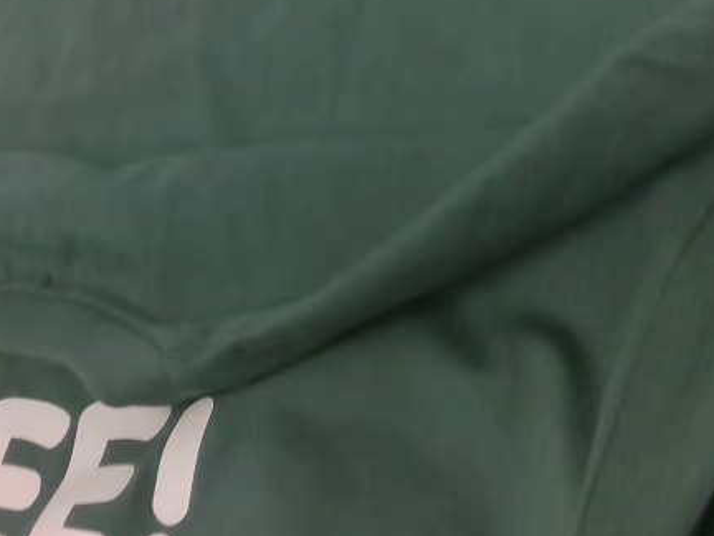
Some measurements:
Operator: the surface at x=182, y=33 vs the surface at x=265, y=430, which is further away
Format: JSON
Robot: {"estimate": "surface at x=182, y=33"}
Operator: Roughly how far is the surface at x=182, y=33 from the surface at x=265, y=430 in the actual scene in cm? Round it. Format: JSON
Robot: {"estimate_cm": 16}
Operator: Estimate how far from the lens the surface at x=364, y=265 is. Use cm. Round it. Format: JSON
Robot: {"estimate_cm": 27}
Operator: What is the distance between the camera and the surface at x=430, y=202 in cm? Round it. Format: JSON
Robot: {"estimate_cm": 27}
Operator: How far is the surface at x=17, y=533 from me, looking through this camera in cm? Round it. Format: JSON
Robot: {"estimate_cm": 29}
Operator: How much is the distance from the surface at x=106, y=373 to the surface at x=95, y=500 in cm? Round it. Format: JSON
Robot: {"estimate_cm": 4}
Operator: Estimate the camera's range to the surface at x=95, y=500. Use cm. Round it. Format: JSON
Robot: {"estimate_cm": 28}
